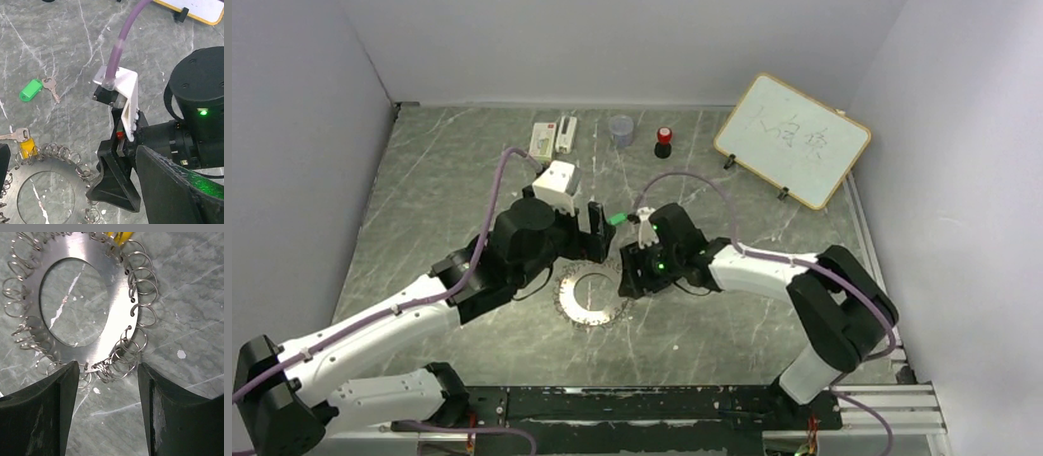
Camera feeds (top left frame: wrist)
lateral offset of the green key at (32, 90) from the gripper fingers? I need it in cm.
8.7 centimeters to the left, approximately.

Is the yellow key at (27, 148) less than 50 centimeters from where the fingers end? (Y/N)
Y

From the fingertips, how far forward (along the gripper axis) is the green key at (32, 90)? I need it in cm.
21.5 centimeters along the approach axis.

